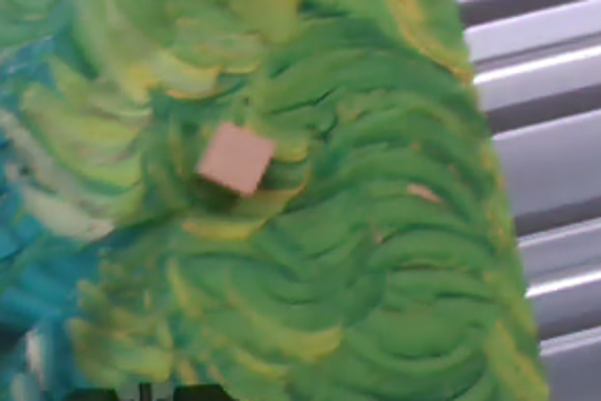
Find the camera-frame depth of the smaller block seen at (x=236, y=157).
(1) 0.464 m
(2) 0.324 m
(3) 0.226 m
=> 2
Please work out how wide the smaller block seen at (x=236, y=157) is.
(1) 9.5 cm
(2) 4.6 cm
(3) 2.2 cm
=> 3
